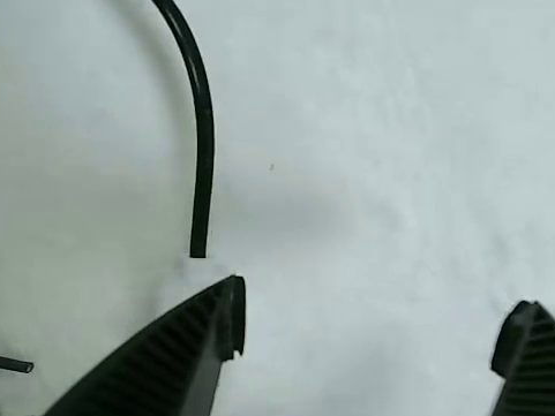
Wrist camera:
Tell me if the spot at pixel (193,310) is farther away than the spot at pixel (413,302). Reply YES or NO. NO
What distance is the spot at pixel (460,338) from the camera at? 18.9 cm
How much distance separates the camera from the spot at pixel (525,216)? 17.3 cm
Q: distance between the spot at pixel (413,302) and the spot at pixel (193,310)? 10.0 cm
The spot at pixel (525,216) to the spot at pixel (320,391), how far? 9.6 cm
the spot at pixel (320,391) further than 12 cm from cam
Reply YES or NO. YES
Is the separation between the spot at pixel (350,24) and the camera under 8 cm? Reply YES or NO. NO
